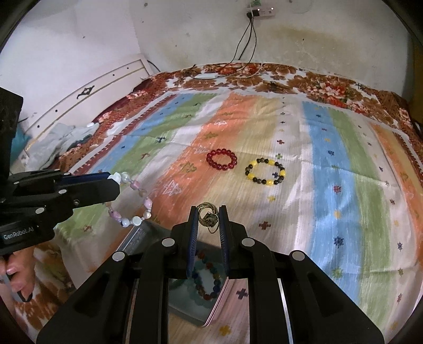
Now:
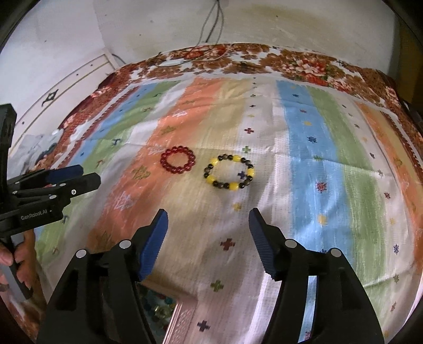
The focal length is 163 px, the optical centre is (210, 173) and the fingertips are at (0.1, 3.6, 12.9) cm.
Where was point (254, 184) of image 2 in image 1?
[285, 183]
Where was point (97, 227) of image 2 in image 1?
[143, 207]
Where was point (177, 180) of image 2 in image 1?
[222, 175]
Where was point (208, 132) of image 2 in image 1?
[247, 140]
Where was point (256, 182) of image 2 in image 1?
[286, 181]
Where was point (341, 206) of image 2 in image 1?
[352, 205]
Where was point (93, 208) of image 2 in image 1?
[138, 192]
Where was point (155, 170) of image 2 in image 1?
[202, 166]
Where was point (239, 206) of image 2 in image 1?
[274, 198]
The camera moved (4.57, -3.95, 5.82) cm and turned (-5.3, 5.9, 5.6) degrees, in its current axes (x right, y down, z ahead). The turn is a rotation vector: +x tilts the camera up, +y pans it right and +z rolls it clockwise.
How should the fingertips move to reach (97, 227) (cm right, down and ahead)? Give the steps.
In image 1: (143, 207)
Lens distortion: too large to triangulate
Estimated depth ≈ 22.7 cm
Right of the camera ≈ -20.3 cm
Down from the camera ≈ 9.6 cm
From the fingertips = (right, down, depth) - fingertips = (-20.3, 9.6, 22.7) - (0.1, 3.6, 12.9) = (-20.4, 6.0, 9.8) cm
Between the fingers? no
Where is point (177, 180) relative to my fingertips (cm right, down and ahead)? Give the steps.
In image 1: (222, 175)
Lens distortion: small
Without the rotation = (222, 175) rotated by (5.3, -5.9, -5.6) degrees = (205, 160)
Disparity in x = 205 - 177 = 28 px
Pixels from centre = 205 - 210 = -5 px
Depth = (focal length * move right - pixels from centre * move ahead) / disparity = (163 * 4.57 - (-5) * 5.82) / 28 = (744.91 - (-29.1)) / 28 = 774.01 / 28 = 27.6 cm
Right of the camera ≈ -5.8 cm
Down from the camera ≈ 1.2 cm
From the fingertips = (right, down, depth) - fingertips = (-5.8, 1.2, 27.6) - (0.1, 3.6, 12.9) = (-5.9, -2.4, 14.7) cm
Between the fingers? no
